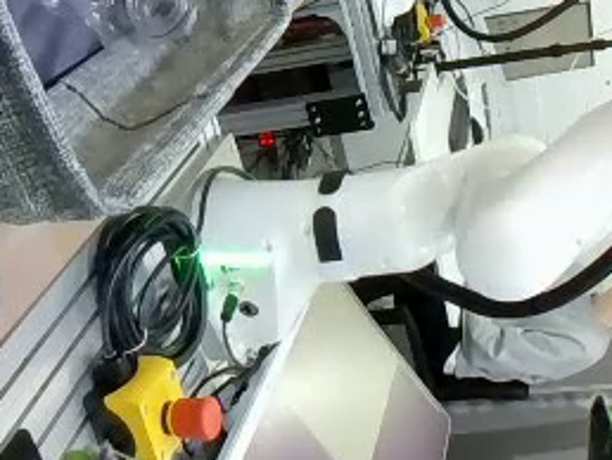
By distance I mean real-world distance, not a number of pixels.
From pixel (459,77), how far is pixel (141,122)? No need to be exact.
87 in
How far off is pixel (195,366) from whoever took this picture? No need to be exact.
34 in
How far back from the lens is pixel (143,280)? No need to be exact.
31 in
